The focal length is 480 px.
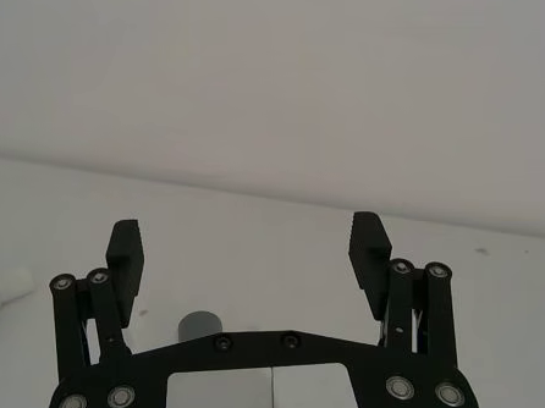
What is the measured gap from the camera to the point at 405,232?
1.320 ft

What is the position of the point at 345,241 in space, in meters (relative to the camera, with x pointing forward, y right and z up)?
(0.384, 0.056, -0.029)

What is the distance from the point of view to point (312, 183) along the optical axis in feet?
1.39

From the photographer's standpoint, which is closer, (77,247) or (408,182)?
(77,247)

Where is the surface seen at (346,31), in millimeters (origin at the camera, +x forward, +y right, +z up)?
(350, 54, 126)

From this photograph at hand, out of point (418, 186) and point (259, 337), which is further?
point (418, 186)

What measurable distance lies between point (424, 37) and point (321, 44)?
0.237ft

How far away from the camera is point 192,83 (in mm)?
386

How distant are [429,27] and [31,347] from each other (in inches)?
13.25

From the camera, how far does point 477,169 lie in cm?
39.9

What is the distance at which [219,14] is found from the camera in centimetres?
35.3

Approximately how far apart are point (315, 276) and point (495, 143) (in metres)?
0.18

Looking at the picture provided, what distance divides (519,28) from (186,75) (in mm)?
244

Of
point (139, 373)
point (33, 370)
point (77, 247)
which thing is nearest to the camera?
point (139, 373)

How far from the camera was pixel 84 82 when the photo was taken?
1.300 ft

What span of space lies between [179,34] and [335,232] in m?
0.20

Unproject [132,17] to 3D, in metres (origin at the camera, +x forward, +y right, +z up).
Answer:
(0.362, -0.110, 0.146)

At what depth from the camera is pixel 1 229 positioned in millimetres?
357

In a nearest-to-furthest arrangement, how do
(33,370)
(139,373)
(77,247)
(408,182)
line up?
(139,373), (33,370), (77,247), (408,182)

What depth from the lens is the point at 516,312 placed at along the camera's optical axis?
345 millimetres

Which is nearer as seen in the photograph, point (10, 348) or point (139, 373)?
point (139, 373)

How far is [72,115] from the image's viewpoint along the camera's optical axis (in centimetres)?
41.5

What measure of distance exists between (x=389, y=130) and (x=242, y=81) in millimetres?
123
